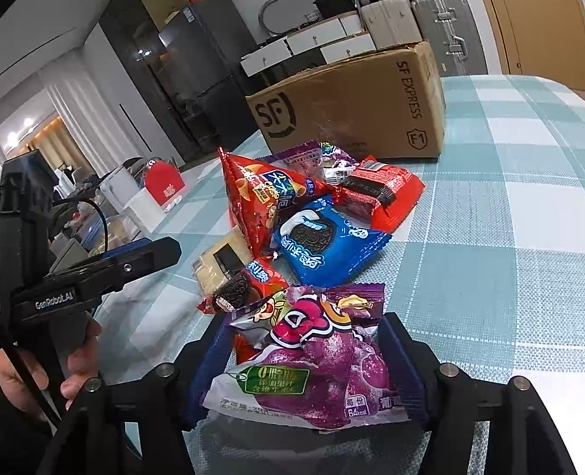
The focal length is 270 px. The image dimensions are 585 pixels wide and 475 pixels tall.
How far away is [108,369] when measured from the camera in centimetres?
20.4

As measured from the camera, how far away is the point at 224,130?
2.281m

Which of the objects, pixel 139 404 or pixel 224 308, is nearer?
pixel 139 404

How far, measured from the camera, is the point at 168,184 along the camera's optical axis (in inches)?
34.75

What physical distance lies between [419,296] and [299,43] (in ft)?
6.166

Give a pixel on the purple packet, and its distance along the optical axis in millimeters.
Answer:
(311, 368), 84 millimeters

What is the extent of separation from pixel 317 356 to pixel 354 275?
0.084m

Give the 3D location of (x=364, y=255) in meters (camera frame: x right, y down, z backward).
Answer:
(0.041, 0.010, -0.151)

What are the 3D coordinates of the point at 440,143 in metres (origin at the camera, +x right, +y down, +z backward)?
(0.132, -0.086, -0.204)

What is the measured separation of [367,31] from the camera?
123.0cm

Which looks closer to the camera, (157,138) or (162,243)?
(162,243)

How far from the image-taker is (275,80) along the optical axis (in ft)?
6.310

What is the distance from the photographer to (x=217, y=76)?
6.075 feet

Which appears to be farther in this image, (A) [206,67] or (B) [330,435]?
(A) [206,67]

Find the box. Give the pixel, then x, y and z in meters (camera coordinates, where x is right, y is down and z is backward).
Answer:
[355,106], at (0.055, -0.119, -0.217)

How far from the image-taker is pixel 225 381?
7.9 centimetres

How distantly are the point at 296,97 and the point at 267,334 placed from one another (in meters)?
0.230

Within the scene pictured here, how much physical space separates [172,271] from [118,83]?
11.015 ft

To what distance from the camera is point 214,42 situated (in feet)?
5.331
